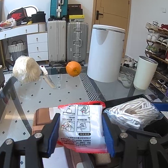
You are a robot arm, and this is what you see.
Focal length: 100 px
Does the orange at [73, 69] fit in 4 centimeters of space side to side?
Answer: nope
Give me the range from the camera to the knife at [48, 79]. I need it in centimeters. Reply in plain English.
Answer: The depth of the knife at [48, 79] is 39.9 centimeters.
